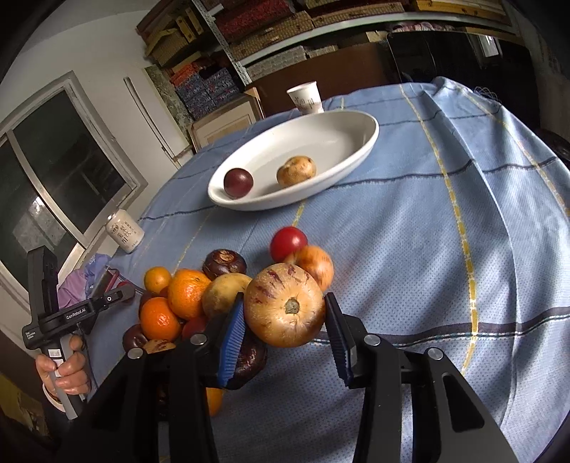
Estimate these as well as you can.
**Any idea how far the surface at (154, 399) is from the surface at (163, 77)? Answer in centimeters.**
About 199.8 centimeters.

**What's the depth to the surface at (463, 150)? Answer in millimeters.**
About 168 millimeters.

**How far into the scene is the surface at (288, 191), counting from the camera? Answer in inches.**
About 7.7 inches.

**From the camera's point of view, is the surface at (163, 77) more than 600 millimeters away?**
Yes.

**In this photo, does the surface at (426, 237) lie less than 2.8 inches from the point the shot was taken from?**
No.

